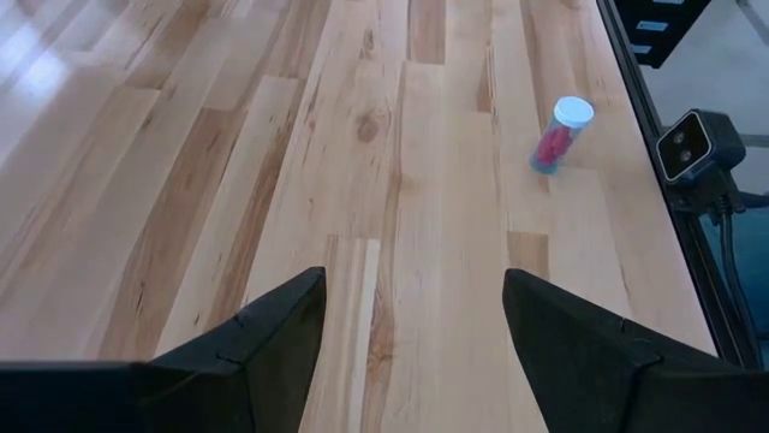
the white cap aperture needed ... 27 mm.
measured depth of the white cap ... 280 mm.
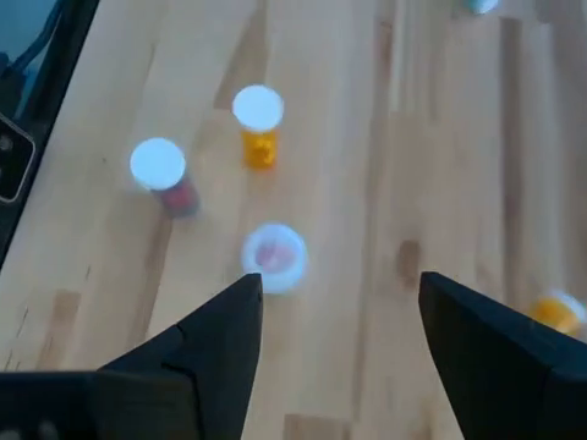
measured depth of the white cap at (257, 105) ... 216 mm.
